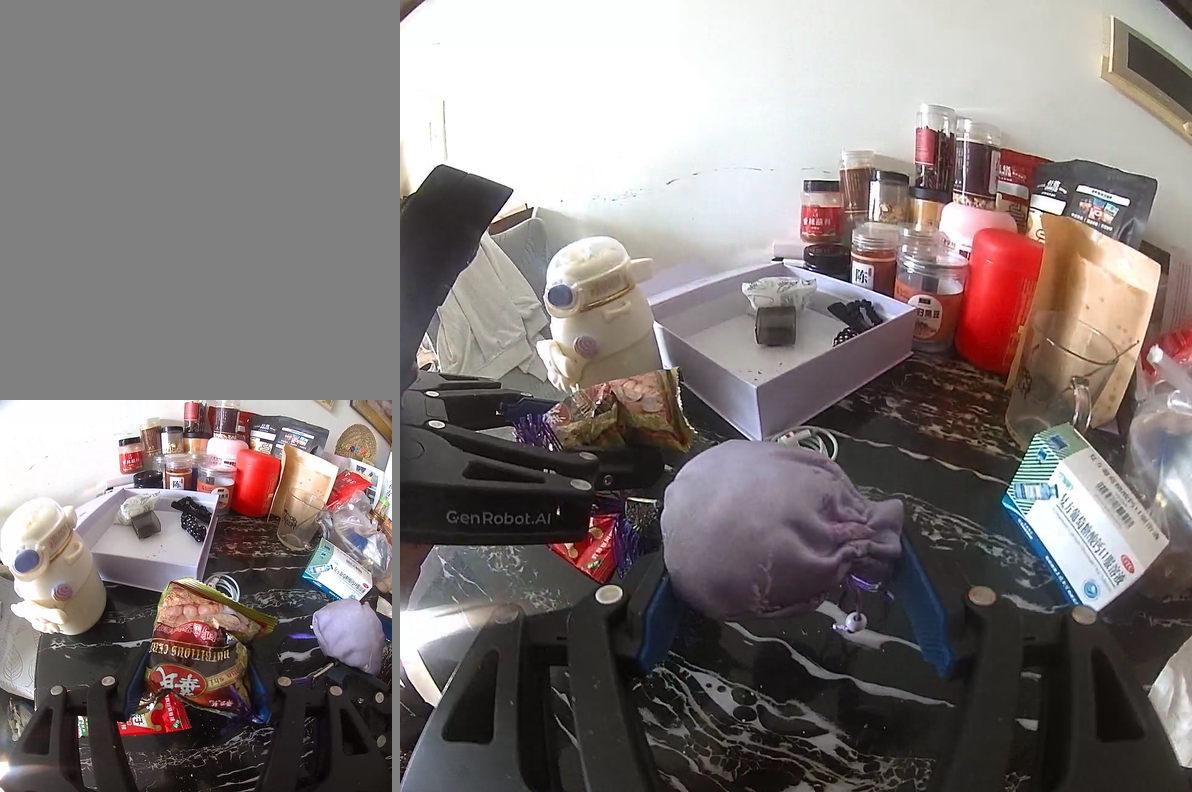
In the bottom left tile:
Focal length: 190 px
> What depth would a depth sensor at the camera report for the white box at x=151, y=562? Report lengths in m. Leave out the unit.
0.245
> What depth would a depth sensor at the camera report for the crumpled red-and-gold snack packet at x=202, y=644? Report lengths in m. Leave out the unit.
0.090
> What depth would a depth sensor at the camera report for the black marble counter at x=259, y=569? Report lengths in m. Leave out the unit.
0.336
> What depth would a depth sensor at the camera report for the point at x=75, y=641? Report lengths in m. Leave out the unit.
0.231
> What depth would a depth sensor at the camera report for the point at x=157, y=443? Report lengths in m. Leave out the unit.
0.407
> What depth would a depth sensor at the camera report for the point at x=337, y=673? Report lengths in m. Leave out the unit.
0.149
